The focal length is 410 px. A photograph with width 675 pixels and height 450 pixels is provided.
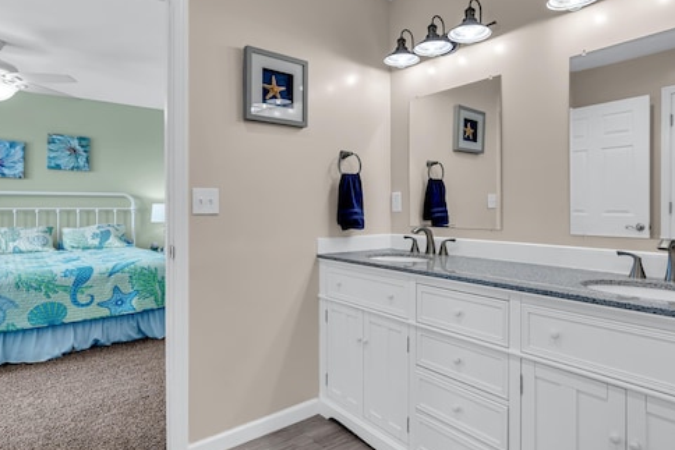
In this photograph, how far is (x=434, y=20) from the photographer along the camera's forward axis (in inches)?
90.8

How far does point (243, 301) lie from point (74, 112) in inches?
173

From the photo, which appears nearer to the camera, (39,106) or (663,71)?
(663,71)

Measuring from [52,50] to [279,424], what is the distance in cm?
353

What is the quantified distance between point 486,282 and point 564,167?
2.47 ft

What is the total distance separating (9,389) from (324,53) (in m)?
2.93

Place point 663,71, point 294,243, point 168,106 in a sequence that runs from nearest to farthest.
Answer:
point 663,71, point 168,106, point 294,243

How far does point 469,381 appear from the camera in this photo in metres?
1.55

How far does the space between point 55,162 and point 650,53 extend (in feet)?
18.7

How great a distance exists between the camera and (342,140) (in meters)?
2.44

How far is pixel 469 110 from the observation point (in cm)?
220

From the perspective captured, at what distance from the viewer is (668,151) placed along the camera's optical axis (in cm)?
149

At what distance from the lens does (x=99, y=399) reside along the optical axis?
2.65m

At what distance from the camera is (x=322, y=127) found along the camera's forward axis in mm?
2359

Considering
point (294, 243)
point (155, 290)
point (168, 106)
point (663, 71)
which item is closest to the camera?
point (663, 71)

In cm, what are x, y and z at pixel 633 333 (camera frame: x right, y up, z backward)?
(82, -30, -111)

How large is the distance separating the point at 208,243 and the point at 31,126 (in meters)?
4.23

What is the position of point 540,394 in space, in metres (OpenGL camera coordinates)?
(0.66, -0.55, -1.33)

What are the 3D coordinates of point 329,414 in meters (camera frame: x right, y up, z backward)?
(-0.04, -1.03, -2.30)

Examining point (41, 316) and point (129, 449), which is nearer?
point (129, 449)

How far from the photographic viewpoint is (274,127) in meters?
2.17

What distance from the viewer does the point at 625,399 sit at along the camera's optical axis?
3.73 ft

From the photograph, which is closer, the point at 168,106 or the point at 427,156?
the point at 168,106
